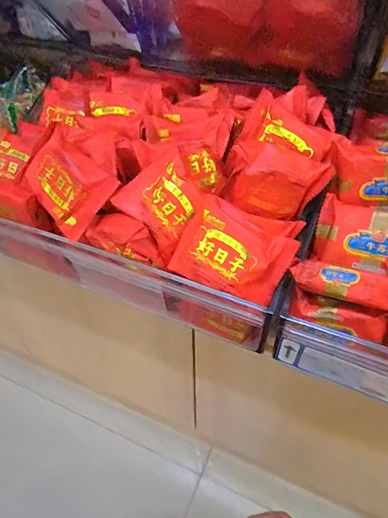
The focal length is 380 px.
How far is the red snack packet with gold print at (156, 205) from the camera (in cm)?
29.6
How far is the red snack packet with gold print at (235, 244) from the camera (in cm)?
28.4
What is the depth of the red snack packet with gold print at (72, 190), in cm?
30.6
